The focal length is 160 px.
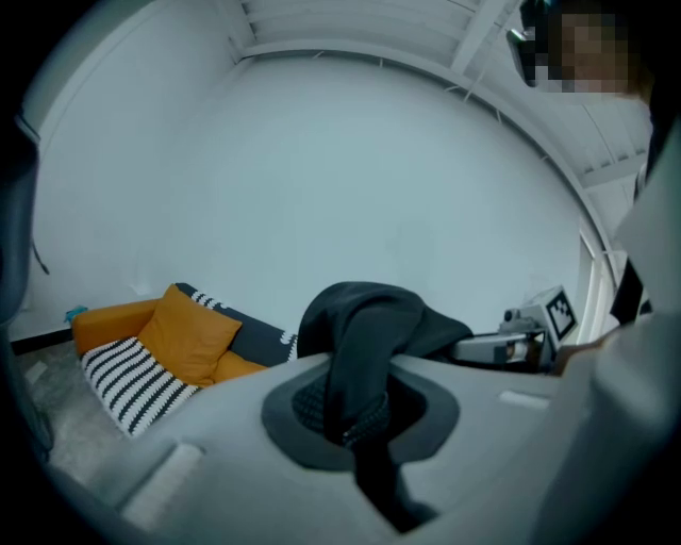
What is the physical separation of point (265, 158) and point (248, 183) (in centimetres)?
18.5

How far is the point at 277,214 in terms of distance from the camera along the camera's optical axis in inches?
30.43

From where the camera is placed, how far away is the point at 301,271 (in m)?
0.779

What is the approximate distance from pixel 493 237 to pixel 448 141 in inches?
28.16

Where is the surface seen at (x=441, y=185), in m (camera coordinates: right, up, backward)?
(0.557, 0.509, -0.793)

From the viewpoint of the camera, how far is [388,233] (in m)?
0.787

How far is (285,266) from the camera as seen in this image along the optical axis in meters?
0.777

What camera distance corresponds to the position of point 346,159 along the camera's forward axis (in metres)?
0.780

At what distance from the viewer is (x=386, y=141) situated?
2.568 feet

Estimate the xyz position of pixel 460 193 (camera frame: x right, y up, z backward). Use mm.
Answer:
(694, 483, -796)

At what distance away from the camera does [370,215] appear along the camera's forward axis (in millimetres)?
785

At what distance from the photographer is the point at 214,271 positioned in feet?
2.497

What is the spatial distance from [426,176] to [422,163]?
0.089 metres

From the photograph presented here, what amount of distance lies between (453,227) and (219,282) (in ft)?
4.469

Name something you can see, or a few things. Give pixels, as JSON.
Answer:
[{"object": "backpack", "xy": [367, 318]}]
